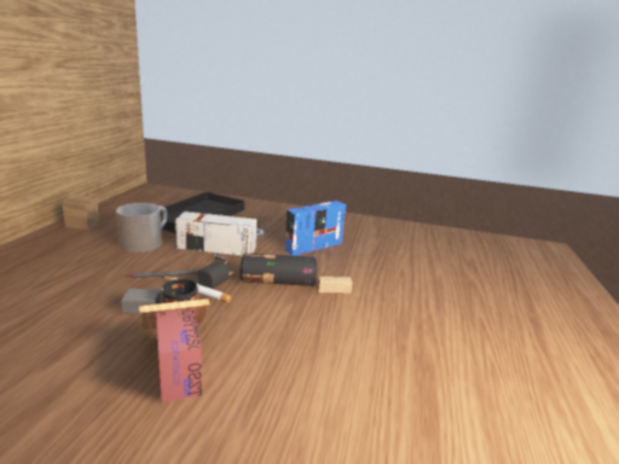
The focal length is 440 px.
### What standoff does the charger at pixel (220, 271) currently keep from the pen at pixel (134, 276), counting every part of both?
18 mm.

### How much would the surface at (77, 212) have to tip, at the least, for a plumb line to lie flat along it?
0°.

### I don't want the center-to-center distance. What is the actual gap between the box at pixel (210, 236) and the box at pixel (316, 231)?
62 mm.

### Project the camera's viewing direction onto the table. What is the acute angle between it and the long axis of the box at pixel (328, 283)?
83°.

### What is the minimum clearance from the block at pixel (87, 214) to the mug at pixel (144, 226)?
103 mm.

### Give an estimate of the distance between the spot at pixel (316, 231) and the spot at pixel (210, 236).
218 mm.

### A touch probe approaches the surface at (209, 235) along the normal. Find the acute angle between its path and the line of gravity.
90°.

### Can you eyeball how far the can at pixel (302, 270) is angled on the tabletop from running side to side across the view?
1°.

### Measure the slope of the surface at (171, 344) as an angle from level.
1°.

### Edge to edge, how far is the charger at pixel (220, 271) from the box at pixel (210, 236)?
85 mm.

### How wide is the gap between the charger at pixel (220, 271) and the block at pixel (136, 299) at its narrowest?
74 mm.

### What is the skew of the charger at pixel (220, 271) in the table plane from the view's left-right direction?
62°.

